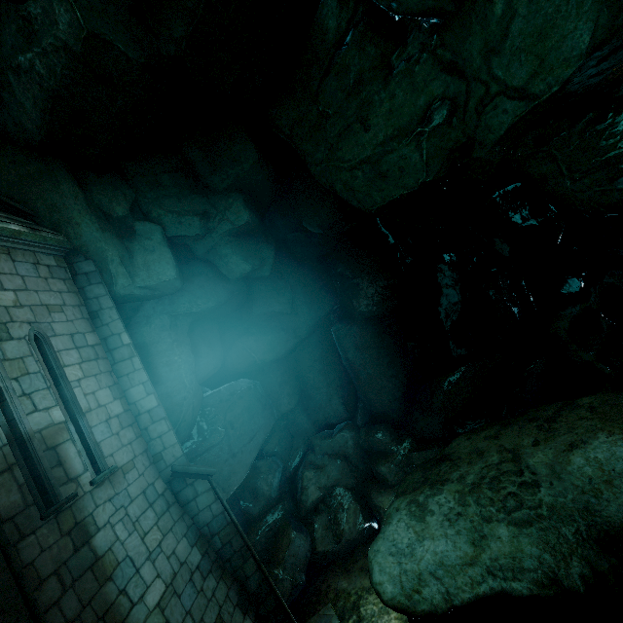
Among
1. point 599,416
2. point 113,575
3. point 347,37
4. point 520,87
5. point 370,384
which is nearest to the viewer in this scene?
point 520,87

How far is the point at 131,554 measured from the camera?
5.62m

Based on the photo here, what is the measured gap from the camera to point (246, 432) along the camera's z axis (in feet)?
41.7

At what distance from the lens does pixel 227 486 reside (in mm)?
10898

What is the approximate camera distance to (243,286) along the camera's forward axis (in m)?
12.4

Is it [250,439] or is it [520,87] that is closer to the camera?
[520,87]

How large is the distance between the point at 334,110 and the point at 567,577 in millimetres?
9457

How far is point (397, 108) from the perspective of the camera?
6266 millimetres

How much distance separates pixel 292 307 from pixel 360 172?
738 cm

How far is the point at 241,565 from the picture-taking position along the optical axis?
7.45 m

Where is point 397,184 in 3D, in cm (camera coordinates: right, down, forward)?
(202, -298, 732)

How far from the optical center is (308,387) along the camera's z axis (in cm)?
1560

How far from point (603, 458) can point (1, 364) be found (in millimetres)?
9881

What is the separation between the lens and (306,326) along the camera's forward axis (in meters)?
14.5

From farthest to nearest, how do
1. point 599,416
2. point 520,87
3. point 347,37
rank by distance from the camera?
point 347,37 → point 599,416 → point 520,87

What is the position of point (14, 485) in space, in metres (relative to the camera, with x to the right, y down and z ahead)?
(-4.36, 2.55, 4.57)

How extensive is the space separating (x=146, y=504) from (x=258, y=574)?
11.2 feet

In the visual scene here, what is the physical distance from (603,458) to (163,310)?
33.1 ft

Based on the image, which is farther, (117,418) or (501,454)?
(117,418)

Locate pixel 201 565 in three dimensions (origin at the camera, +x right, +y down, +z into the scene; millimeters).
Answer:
(-2386, 5476, 6727)

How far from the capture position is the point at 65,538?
486 centimetres

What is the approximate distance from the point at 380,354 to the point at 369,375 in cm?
115

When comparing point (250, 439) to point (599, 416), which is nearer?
point (599, 416)
